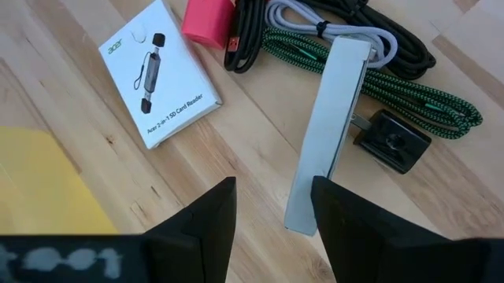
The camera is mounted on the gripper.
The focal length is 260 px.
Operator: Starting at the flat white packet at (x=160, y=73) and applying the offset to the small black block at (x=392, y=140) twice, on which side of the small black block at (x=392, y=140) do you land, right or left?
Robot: Right
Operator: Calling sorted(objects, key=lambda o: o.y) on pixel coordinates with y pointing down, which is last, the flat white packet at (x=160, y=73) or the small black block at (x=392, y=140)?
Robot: The small black block
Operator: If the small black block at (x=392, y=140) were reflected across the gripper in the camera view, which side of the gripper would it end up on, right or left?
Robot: Left
